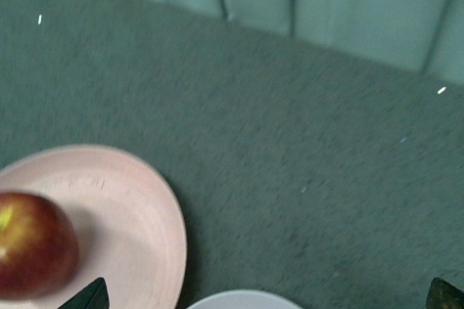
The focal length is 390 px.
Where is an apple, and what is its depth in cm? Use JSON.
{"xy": [14, 250], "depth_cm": 27.2}
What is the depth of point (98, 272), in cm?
33.9
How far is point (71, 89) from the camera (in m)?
0.498
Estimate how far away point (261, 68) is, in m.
0.447
